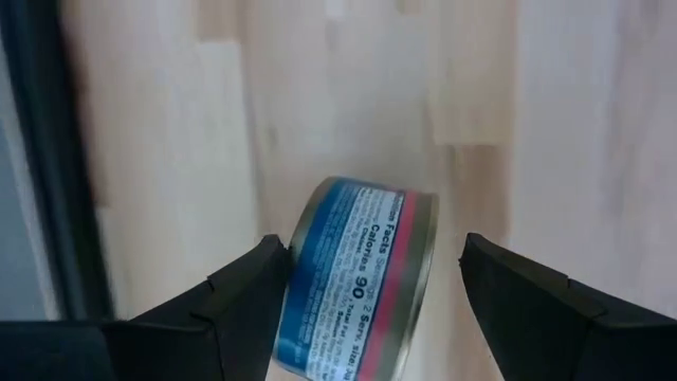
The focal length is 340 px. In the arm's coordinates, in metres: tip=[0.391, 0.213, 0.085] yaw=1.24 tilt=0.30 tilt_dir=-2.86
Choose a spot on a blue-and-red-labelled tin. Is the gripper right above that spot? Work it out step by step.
Blue-and-red-labelled tin: pixel (363, 238)
Spot straight below the gripper: (373, 253)
Error right in the picture ≈ -0.002 m
Error up in the picture ≈ 0.008 m
Picture right, in the arm's axes = (cos(yaw), sin(yaw)) = (cos(1.24), sin(1.24)) = (0.325, 0.946)
Picture up, in the arm's axes = (-sin(yaw), cos(yaw)) = (-0.946, 0.325)
Move = error right × picture right + error up × picture up = -0.002 × (0.325, 0.946) + 0.008 × (-0.946, 0.325) = (-0.008, 0.001) m
Goal = tip + move = (0.391, 0.213) + (-0.008, 0.001) = (0.383, 0.214) m
Distance to move = √((-0.008)² + 0.001²) = 0.008 m
Lined up (within 0.02 m)? 0.008 < 0.02, so yes
